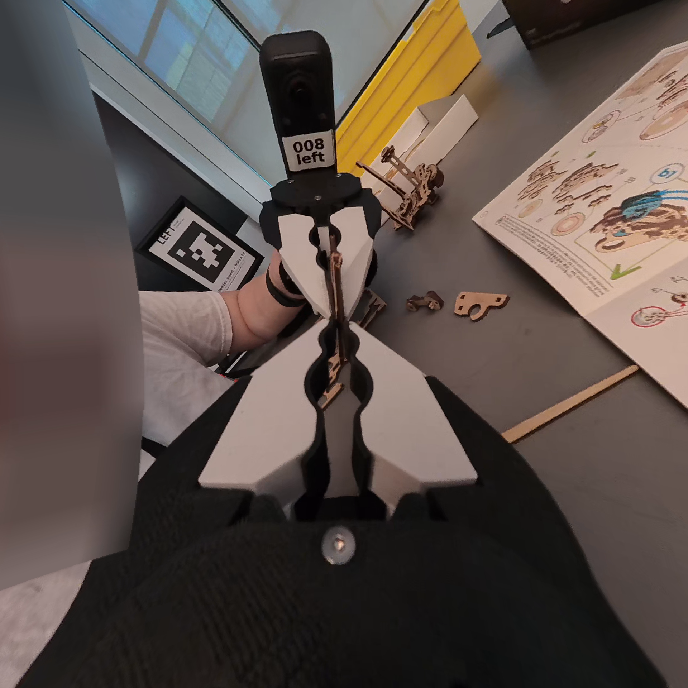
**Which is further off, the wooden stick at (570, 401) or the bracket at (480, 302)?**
the bracket

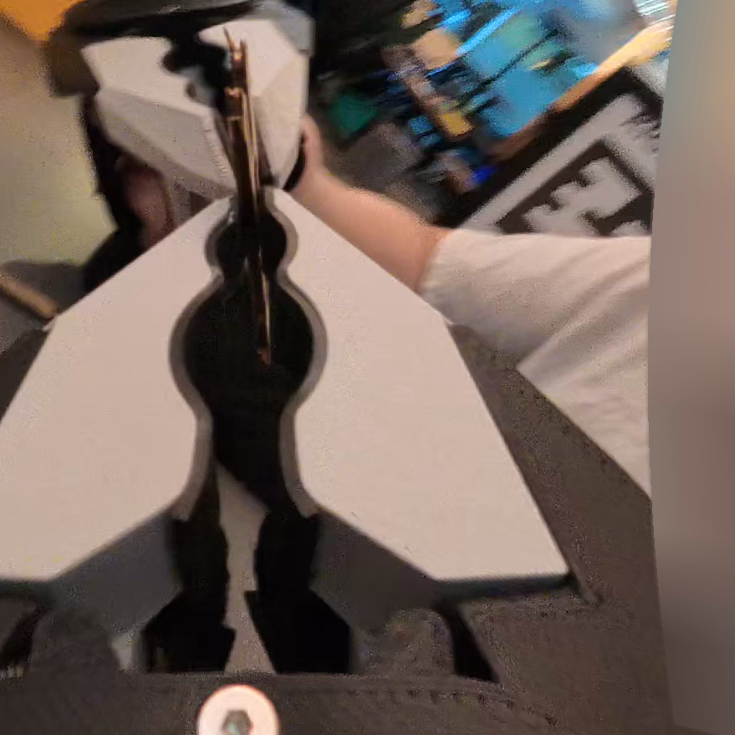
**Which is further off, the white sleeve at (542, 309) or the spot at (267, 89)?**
the white sleeve at (542, 309)

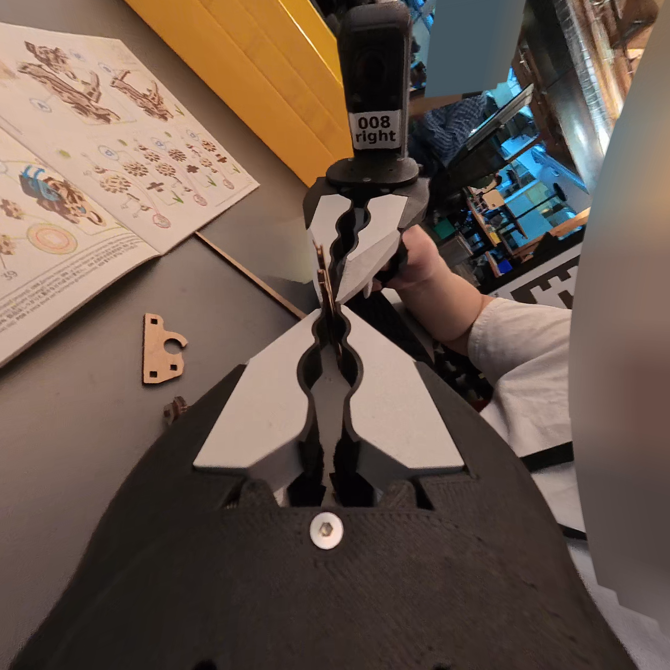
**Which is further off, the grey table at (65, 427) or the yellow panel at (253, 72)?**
the yellow panel

